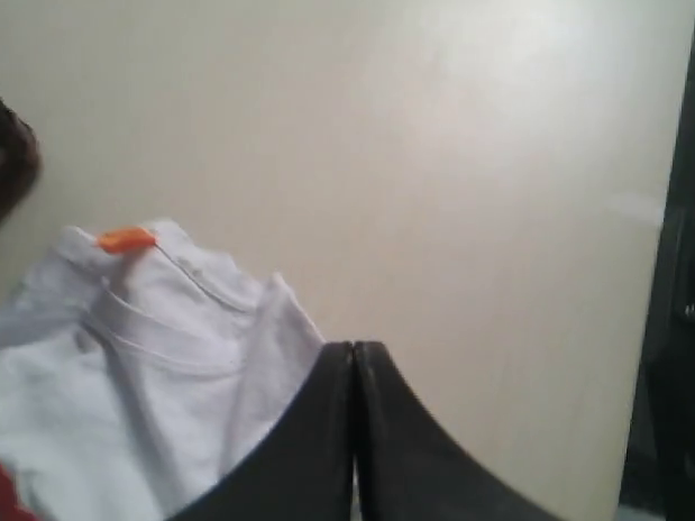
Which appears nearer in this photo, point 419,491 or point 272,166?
point 419,491

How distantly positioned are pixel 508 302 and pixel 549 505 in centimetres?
11.9

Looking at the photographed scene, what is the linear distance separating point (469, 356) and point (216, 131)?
0.240 metres

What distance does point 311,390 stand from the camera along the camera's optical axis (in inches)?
3.72

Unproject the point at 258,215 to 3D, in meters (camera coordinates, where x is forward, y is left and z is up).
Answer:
(0.381, 0.061, 0.032)

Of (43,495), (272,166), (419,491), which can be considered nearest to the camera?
(419,491)

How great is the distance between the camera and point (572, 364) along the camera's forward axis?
352 millimetres

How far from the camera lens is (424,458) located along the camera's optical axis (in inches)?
2.95

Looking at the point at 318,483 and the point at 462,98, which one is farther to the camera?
the point at 462,98

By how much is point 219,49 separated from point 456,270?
25.7 cm

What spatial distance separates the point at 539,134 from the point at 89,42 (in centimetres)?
35.9

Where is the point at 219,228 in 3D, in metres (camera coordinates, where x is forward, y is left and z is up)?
(0.375, 0.087, 0.022)

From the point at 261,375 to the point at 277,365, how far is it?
11 millimetres

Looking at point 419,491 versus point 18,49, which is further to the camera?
point 18,49

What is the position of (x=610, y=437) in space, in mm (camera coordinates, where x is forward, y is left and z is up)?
(335, -156, -104)

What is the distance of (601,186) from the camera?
1.333 feet

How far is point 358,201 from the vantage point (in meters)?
0.391

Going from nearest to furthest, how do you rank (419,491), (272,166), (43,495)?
(419,491) < (43,495) < (272,166)

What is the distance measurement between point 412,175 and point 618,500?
238 millimetres

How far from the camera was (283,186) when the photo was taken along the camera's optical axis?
1.286 feet

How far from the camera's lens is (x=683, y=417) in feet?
1.133

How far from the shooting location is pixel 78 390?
31.9cm

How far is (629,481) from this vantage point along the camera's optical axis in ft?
1.093
